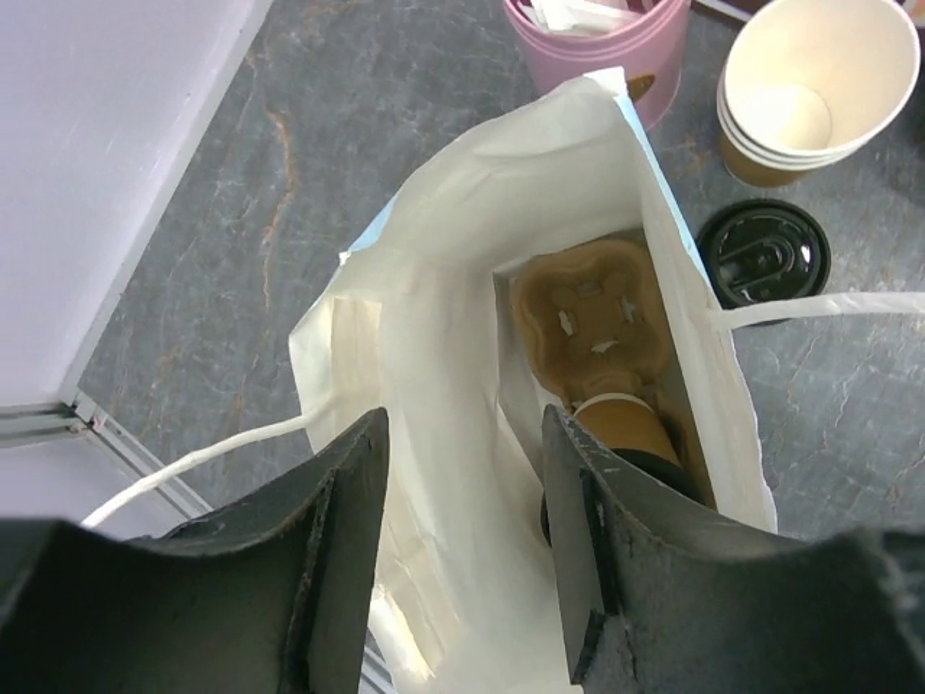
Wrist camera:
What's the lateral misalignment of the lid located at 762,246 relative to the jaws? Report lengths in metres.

My estimate is 0.202m right.

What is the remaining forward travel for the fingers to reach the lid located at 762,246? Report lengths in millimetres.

220mm from the fingertips.

